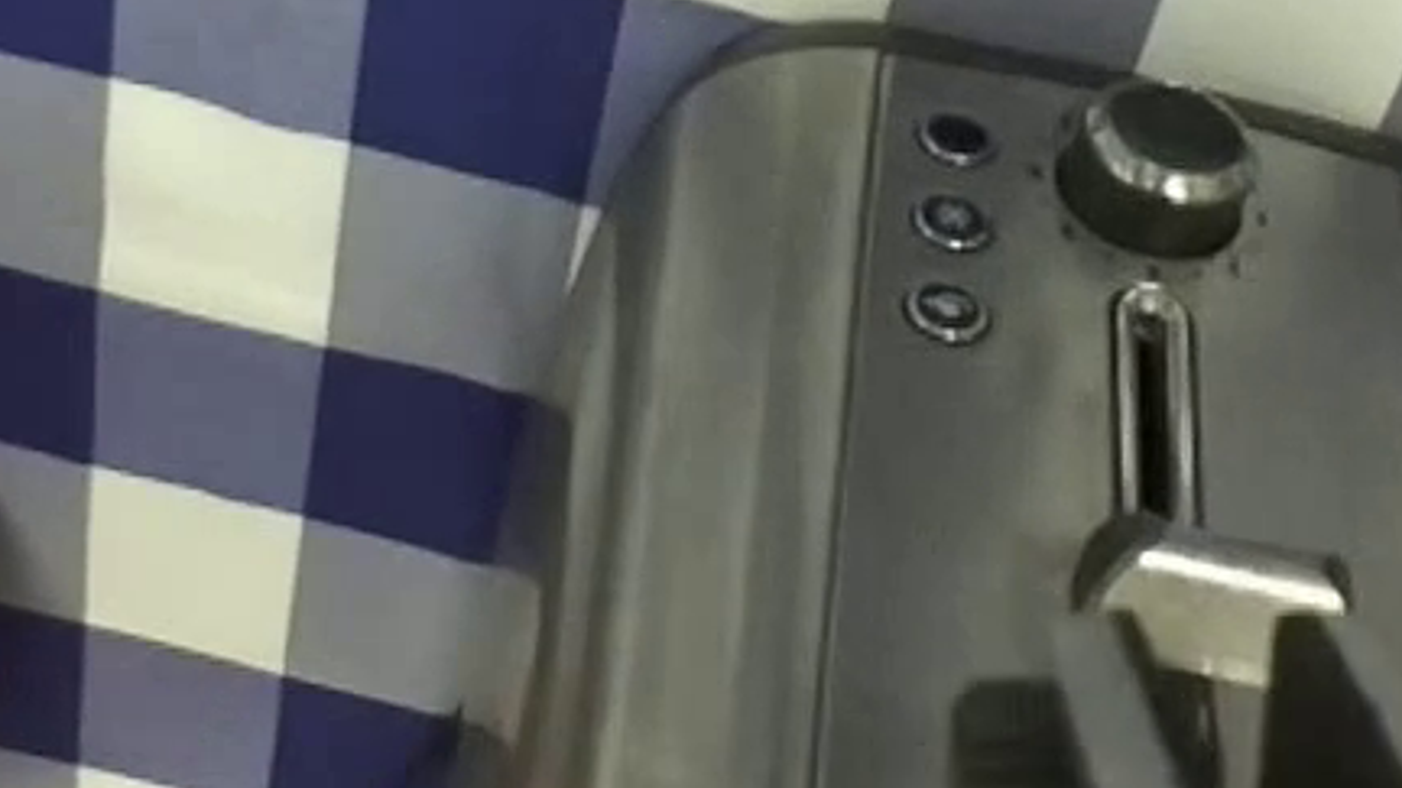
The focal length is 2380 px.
The round knob — how wide is it in reality in inches?
approx. 1.0 inches
From the camera, how far is the lever in inches?
approx. 10.9 inches
